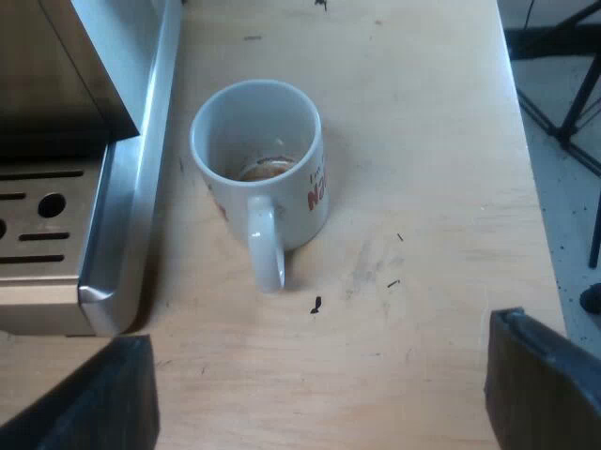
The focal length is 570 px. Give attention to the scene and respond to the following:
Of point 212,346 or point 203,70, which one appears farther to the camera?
point 203,70

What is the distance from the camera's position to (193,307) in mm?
406

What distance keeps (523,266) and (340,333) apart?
136 mm

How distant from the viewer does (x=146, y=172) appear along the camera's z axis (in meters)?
0.412

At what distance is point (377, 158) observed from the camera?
454 millimetres

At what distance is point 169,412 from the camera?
0.373 meters

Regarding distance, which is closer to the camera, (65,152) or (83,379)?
(83,379)

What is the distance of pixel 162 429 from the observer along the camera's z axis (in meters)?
0.368

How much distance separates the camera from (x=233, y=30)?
533 mm

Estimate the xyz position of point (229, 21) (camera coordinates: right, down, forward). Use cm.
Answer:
(-7.4, -20.0, 53.9)

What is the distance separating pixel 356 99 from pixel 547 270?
0.205 metres

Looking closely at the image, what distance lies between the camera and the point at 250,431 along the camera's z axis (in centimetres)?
36.3

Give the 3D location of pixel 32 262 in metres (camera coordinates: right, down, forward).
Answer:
(-0.175, 0.018, 0.366)

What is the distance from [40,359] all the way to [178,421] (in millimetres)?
110

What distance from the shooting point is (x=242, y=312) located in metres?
0.401

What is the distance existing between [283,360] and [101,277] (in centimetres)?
12.8

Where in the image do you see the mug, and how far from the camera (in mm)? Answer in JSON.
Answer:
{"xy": [263, 159], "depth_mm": 431}

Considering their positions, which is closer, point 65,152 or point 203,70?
point 65,152

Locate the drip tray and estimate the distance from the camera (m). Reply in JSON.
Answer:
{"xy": [47, 244], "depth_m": 0.372}
